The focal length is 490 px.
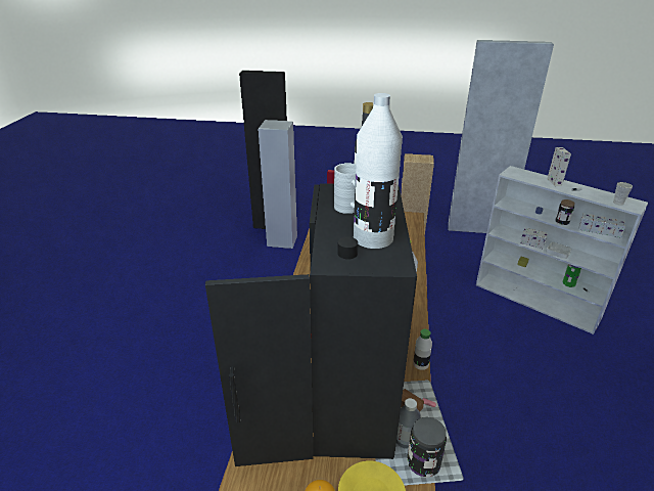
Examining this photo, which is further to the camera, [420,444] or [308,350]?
[420,444]

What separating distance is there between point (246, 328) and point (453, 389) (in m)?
1.73

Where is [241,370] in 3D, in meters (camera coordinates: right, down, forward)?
(-0.186, 0.273, 1.068)

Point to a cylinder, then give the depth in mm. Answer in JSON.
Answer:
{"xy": [347, 248], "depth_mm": 994}

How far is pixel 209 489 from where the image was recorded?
78.92 inches

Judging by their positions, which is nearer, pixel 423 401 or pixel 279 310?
pixel 279 310

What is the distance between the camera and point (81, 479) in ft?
6.69

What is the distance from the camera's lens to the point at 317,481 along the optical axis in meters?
1.15

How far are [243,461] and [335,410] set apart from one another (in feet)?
0.93

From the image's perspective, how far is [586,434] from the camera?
222.9 centimetres

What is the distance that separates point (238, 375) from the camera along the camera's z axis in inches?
42.34

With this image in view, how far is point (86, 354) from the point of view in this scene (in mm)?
2639

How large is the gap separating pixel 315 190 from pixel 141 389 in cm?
170.0

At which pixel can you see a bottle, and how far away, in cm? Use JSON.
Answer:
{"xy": [407, 422], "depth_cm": 124.3}

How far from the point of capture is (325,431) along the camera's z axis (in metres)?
1.22

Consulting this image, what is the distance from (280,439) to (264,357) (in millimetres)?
284

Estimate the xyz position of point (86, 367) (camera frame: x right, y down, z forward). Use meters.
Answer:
(-1.255, 0.637, 2.559)

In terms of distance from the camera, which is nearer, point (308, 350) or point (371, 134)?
point (371, 134)

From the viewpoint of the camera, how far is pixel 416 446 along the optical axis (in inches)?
46.53
